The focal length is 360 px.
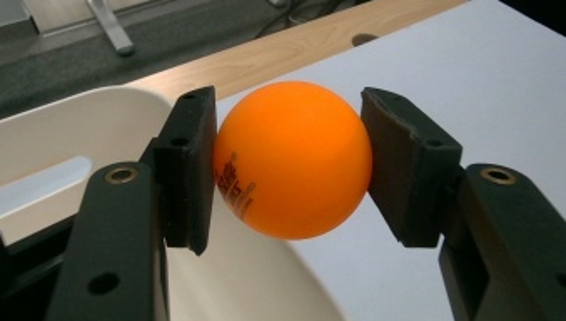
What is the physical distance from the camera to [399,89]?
0.43 m

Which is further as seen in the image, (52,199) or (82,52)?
(82,52)

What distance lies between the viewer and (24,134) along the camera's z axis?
174 mm

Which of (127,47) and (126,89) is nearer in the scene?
(126,89)

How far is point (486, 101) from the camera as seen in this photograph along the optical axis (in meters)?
0.44

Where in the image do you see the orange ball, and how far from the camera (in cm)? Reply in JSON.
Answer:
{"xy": [293, 159], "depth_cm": 8.3}

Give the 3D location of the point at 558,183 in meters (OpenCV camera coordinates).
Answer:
(0.275, 0.022, 0.375)

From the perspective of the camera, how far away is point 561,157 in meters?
0.40

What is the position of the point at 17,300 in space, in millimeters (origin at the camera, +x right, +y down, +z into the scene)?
(-47, 25, 62)

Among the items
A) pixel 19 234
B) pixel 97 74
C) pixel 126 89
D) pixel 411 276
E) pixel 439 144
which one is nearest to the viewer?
pixel 439 144

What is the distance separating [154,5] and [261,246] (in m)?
1.84

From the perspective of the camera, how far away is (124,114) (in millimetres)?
196

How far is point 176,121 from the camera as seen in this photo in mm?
90

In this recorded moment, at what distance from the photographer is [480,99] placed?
0.44 m

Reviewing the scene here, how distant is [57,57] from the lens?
1404 mm

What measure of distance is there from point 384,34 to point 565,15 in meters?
0.71

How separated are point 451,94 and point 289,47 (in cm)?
21.7

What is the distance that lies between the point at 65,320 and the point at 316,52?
19.33 inches
